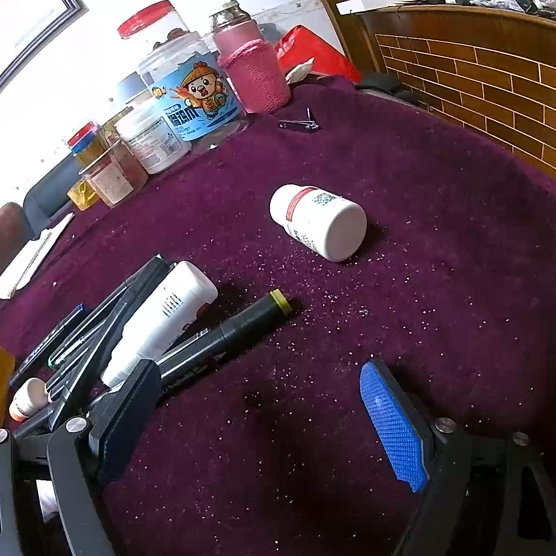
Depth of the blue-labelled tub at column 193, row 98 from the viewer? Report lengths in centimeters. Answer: Maybe 31.6 cm.
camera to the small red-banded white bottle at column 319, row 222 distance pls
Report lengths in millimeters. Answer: Around 146 mm.
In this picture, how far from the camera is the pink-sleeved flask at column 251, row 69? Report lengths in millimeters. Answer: The pink-sleeved flask at column 251, row 69 sits about 325 mm away.
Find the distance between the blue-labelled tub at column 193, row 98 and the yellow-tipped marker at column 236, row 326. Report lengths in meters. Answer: Roughly 0.312 m.
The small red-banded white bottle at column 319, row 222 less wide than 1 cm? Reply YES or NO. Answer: NO.
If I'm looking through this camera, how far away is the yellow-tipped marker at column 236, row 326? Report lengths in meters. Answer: The camera is 0.153 m from the yellow-tipped marker at column 236, row 326.
